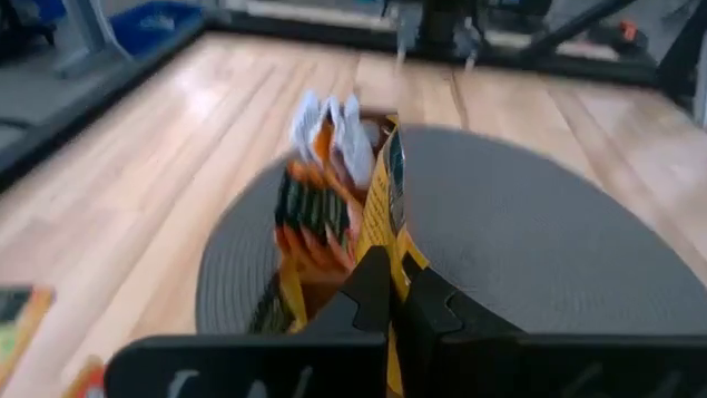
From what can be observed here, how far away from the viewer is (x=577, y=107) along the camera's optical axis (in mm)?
493

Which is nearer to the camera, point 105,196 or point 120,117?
point 105,196

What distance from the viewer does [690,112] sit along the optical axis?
51.1cm

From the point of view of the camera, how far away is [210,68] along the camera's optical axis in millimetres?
482

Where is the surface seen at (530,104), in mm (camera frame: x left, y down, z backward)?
(-240, -128, -486)

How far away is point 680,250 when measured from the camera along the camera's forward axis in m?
0.301

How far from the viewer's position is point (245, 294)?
235 millimetres

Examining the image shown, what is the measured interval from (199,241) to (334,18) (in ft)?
1.770

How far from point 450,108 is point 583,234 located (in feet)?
0.728

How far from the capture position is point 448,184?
33.9 centimetres

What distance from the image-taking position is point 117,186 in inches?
11.86

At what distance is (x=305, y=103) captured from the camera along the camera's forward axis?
10.37 inches

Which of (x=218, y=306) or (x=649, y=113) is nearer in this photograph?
(x=218, y=306)

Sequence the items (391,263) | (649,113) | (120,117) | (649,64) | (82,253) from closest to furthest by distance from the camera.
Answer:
(391,263)
(82,253)
(120,117)
(649,113)
(649,64)

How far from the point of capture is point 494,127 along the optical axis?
0.430 meters

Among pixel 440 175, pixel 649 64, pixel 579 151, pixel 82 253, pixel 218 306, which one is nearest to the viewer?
pixel 218 306

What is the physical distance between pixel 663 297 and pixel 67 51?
124.57 inches

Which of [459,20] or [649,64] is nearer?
[459,20]

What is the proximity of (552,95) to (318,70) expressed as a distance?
1.104 ft

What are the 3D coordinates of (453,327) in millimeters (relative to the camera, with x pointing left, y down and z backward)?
(-17, 21, -60)

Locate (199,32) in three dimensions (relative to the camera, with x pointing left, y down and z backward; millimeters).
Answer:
(238, -257, -558)

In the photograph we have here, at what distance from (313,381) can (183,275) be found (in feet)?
0.782
